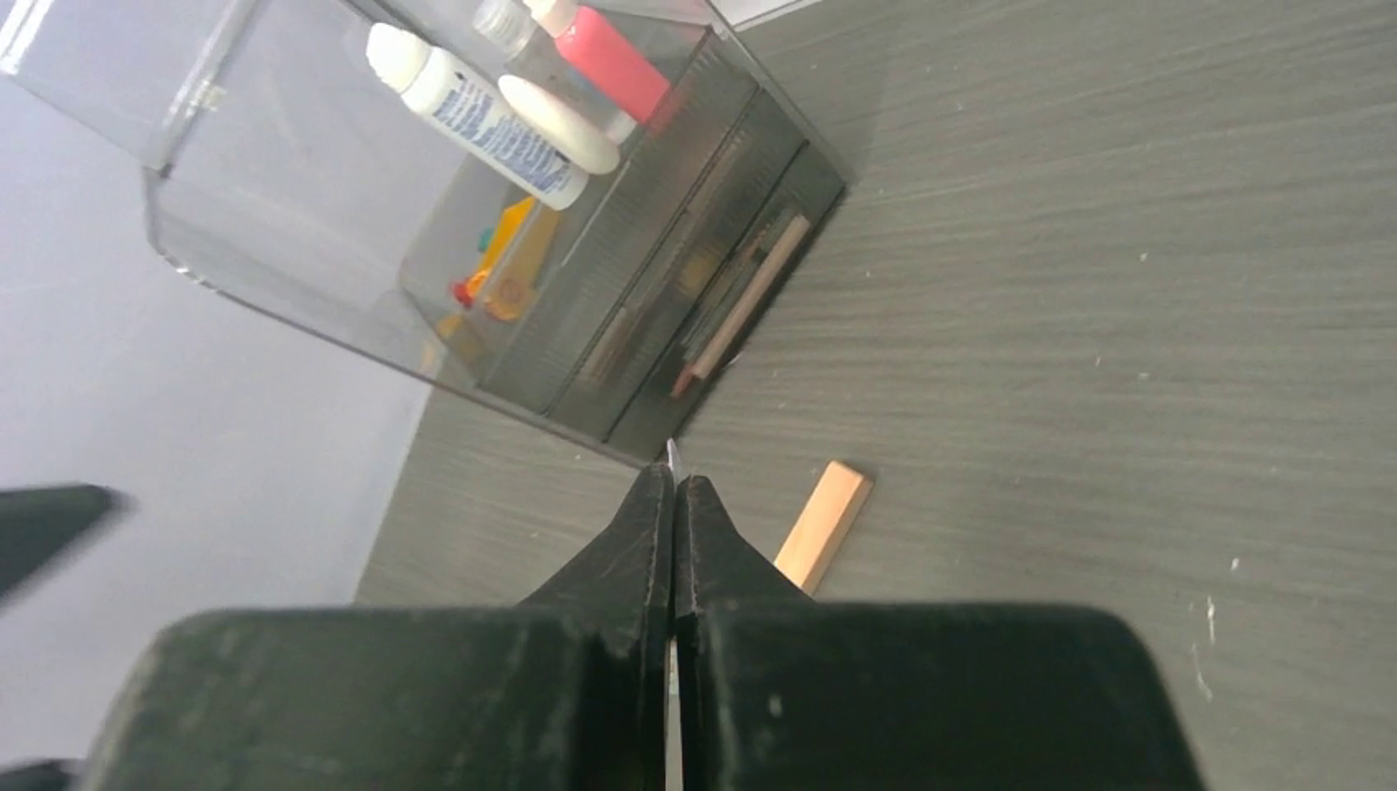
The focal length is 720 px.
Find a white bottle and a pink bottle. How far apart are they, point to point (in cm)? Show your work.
White bottle: at (448, 94), depth: about 43.1 cm
Pink bottle: at (593, 48), depth: about 41.8 cm
Offset across the image: about 9.3 cm
Depth offset = 43.1 - 41.8 = 1.3 cm
Distance = sqrt(offset across the image^2 + depth offset^2) = sqrt(9.3^2 + 1.3^2) = 9.4 cm
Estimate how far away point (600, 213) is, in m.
0.40
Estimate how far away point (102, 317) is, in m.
0.65
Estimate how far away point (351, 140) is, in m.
0.46
